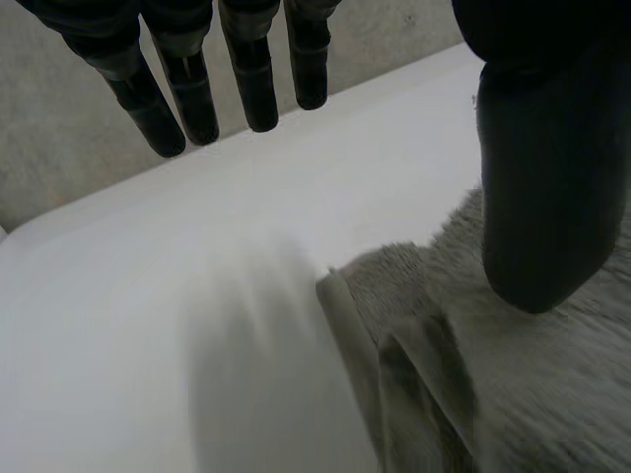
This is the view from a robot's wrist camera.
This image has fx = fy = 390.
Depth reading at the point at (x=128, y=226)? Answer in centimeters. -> 49.8 cm
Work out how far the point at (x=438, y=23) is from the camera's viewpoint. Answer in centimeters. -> 73.1 cm
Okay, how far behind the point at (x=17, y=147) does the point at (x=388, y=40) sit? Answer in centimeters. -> 13.7 cm
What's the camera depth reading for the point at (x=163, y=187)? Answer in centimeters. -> 57.1 cm
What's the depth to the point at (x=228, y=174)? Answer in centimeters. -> 55.1 cm
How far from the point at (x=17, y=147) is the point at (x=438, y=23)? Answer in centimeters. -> 75.0 cm
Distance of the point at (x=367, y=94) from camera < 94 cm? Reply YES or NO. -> YES
